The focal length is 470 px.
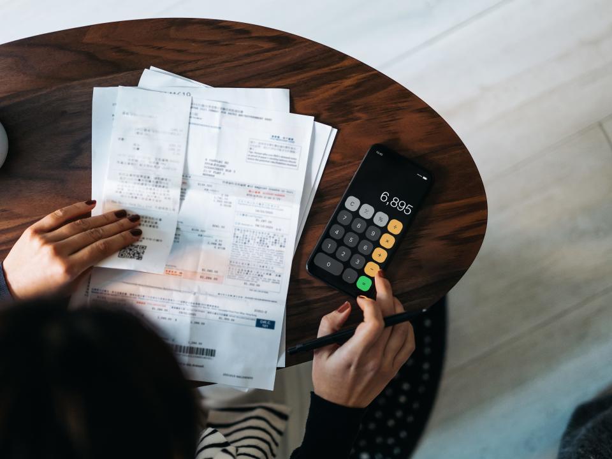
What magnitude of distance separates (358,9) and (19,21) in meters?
0.77

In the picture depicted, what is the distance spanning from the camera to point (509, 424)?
3.23ft

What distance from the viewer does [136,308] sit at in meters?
0.58

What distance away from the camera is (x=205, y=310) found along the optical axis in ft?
1.94

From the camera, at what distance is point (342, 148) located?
615 mm

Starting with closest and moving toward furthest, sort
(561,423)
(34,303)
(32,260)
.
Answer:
(34,303)
(32,260)
(561,423)

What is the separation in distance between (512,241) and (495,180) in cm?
14

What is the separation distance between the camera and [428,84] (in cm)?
104

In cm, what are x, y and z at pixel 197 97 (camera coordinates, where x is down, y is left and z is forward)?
(-17, 14, 61)

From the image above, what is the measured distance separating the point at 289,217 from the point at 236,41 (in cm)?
24

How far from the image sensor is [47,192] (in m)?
0.60

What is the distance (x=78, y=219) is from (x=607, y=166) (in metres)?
1.04

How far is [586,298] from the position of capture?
1.00m

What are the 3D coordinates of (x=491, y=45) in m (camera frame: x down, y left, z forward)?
(-0.41, -0.41, 1.04)

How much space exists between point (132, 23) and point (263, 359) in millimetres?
463

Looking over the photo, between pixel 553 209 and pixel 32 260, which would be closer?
pixel 32 260

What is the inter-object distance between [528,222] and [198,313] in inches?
29.5

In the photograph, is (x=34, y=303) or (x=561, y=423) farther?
(x=561, y=423)

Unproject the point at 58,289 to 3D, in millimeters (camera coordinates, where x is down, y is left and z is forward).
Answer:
(71, 292, 559)

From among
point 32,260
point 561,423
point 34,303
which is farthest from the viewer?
point 561,423

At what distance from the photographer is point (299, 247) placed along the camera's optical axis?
607 millimetres

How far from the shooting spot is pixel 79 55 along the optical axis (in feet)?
2.01

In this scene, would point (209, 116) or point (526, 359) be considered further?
point (526, 359)
